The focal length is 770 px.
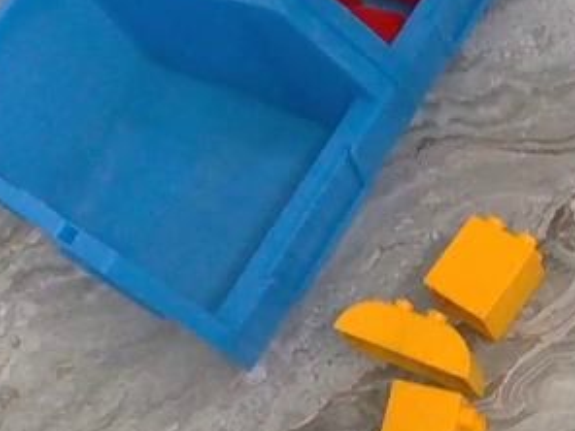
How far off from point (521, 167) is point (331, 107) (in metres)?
0.10

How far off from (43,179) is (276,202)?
174mm

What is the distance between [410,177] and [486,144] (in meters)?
0.04

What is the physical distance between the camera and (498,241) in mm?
343

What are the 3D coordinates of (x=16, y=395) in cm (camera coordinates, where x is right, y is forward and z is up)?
(-16.4, 45.4, -10.9)

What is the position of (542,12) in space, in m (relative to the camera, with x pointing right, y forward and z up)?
(0.138, 0.423, 0.111)

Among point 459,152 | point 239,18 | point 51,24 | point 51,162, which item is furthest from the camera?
point 51,162

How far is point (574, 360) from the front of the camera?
0.34 m

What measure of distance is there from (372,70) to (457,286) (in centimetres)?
10.7

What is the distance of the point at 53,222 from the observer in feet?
1.12

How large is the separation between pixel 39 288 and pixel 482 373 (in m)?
0.28

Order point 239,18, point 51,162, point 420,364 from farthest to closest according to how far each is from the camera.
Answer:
point 51,162
point 239,18
point 420,364

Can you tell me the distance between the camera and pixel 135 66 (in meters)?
0.52

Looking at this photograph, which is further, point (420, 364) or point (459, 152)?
point (459, 152)

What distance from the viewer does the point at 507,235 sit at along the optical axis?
342mm

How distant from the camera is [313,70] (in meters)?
0.38

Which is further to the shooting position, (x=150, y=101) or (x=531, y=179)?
(x=150, y=101)

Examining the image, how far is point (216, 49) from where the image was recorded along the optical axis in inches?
16.84

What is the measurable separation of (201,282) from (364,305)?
115 millimetres

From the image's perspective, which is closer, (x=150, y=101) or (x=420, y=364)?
(x=420, y=364)

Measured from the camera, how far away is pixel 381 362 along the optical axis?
37.3 centimetres

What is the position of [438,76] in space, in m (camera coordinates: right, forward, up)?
(0.083, 0.432, 0.078)

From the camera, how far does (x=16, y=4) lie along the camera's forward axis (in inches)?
17.52
